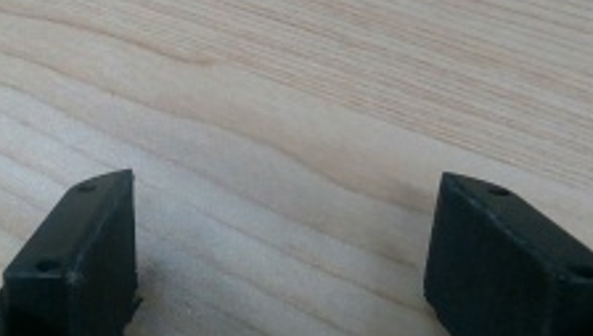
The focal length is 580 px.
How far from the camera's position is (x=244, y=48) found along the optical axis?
0.139 m

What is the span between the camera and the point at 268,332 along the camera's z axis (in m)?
0.103

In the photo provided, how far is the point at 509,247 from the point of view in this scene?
76mm

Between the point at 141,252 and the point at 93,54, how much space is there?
0.175 ft

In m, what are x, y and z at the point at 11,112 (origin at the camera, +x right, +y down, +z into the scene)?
(-0.063, -0.012, 0.122)

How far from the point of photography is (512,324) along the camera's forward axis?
0.247ft

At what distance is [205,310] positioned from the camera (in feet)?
0.339

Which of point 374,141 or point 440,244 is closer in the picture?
point 440,244

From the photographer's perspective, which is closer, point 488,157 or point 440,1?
point 488,157

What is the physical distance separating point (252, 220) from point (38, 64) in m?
0.064

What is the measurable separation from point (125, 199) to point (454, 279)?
0.051m

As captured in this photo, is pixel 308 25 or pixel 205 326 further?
pixel 308 25

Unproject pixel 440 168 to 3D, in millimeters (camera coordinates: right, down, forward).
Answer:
(30, 0, 126)

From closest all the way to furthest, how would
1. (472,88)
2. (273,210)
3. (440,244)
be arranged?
(440,244) < (273,210) < (472,88)

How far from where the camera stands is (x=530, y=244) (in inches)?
2.90

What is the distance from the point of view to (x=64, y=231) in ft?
0.230

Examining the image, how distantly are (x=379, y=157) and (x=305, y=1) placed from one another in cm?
4.9

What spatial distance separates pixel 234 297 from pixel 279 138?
0.037 metres

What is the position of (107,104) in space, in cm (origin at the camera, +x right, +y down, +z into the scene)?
(-4.3, -1.4, 12.6)

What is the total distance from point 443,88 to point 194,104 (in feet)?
0.187

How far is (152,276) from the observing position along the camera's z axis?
0.106m

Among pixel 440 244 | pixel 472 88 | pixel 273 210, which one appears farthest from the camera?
pixel 472 88

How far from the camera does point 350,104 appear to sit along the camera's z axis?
133 millimetres
